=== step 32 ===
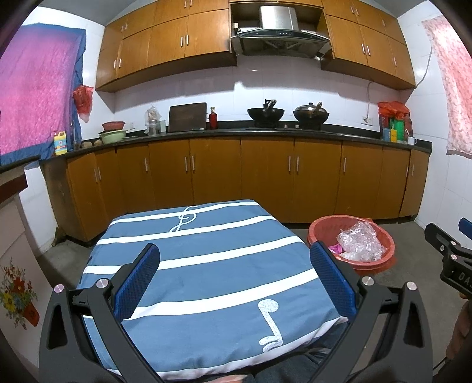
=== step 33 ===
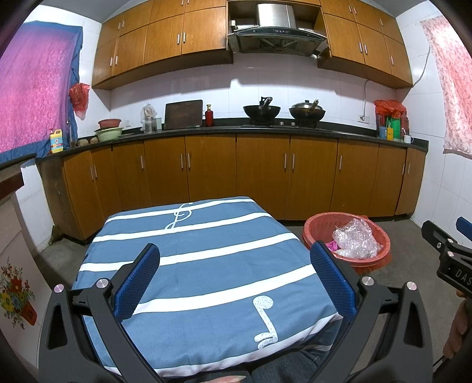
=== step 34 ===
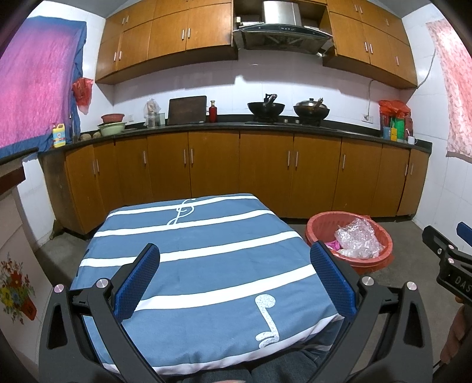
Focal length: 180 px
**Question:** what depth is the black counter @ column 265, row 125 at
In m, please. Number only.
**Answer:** 1.17

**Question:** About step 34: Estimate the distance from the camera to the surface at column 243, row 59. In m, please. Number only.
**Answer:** 1.50

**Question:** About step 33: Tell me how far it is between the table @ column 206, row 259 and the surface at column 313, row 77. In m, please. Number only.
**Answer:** 1.94

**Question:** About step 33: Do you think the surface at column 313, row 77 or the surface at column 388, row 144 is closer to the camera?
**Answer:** surface at column 388, row 144

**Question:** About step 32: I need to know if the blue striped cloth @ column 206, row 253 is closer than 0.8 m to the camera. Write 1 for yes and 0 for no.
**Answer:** 1

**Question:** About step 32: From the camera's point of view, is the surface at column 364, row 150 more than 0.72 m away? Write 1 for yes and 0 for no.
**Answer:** 1

